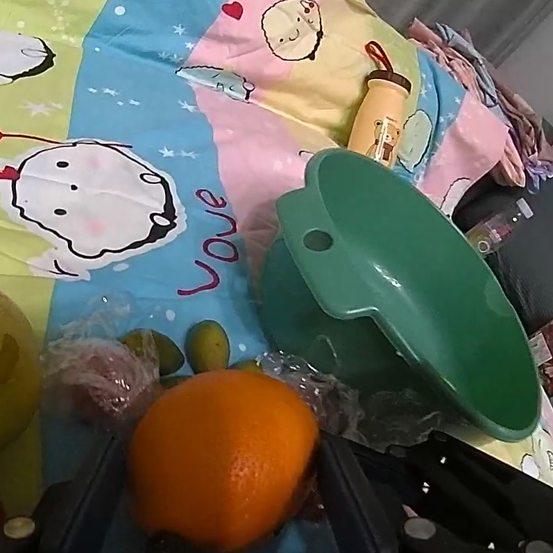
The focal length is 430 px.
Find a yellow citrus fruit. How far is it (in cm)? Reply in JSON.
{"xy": [223, 449], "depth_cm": 10.5}
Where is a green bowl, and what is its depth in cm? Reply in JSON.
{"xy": [447, 343], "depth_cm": 30.9}
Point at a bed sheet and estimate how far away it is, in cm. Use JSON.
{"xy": [69, 95], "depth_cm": 27.0}
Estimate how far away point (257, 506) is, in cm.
10.4
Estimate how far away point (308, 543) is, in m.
0.166
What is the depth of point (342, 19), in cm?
44.3
